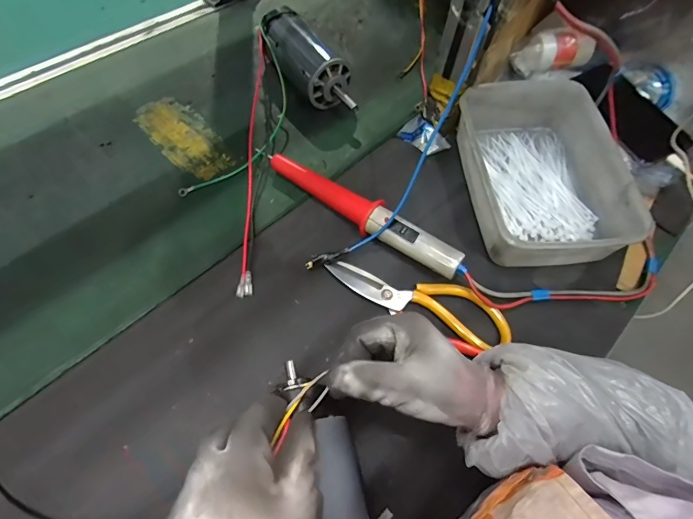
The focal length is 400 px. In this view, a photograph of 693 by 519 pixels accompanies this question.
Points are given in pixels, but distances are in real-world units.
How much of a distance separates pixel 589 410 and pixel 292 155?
407 mm

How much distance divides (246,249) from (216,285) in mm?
49

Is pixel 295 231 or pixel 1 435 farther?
pixel 295 231

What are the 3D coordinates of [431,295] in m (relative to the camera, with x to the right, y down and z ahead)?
(0.086, 0.037, 0.408)

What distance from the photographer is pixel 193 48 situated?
1.889ft

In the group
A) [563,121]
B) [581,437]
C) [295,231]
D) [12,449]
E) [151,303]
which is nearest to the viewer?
[581,437]

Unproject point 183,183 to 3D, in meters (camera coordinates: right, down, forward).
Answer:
(-0.193, -0.089, 0.473)

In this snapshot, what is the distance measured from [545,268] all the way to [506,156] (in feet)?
0.501

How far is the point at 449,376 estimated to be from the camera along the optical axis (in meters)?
0.269

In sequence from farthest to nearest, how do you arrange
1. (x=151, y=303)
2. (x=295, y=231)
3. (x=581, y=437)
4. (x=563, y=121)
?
(x=563, y=121) > (x=295, y=231) > (x=151, y=303) > (x=581, y=437)

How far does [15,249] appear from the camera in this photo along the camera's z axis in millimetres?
418

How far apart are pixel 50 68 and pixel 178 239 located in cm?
35.9

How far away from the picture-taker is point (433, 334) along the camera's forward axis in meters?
0.280

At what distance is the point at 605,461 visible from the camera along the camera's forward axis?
244 mm

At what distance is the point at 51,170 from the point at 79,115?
10.2 centimetres

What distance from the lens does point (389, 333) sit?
0.924 feet

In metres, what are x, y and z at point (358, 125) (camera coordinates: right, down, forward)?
(0.016, -0.179, 0.537)

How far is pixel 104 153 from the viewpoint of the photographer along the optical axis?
494mm

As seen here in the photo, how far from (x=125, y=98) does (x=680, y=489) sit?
67.9 centimetres

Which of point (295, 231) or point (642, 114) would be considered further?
point (642, 114)

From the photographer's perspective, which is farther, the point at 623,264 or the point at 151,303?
the point at 623,264

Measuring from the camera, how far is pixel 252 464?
21.9cm

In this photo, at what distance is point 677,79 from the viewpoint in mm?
531
